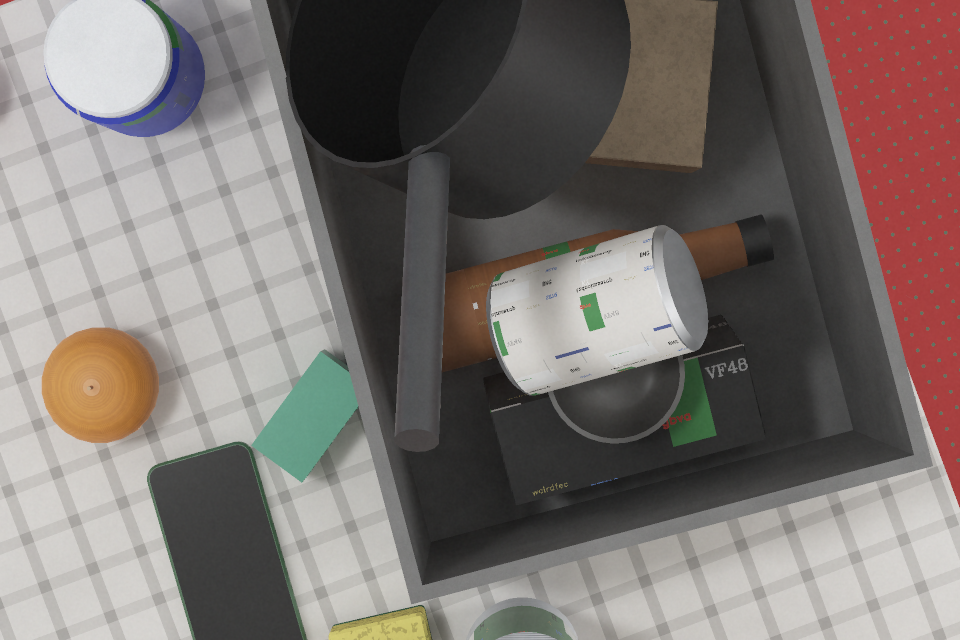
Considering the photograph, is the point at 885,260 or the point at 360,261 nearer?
the point at 360,261

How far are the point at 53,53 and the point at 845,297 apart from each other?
489mm

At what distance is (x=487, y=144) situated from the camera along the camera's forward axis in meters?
1.240

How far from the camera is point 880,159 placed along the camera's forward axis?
2.313 m

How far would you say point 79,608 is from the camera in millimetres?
1540

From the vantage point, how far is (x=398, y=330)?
1.534 m

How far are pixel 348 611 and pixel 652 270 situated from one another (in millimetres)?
362

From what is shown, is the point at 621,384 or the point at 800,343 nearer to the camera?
the point at 621,384

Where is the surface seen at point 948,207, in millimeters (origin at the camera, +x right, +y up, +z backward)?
(457, 110, -2314)

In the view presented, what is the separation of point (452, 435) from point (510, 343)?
204 mm

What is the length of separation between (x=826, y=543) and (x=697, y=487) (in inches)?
5.54

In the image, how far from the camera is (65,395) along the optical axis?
147.3 centimetres

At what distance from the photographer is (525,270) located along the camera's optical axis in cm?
136.0

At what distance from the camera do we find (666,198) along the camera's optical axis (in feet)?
5.027

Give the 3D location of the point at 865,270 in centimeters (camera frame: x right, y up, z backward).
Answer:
(21.4, 2.7, -131.6)

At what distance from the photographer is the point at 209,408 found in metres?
1.538

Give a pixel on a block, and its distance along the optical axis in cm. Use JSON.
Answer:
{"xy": [309, 417], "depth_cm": 149.5}

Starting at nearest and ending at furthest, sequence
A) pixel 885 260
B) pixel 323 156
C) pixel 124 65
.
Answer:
pixel 124 65
pixel 323 156
pixel 885 260
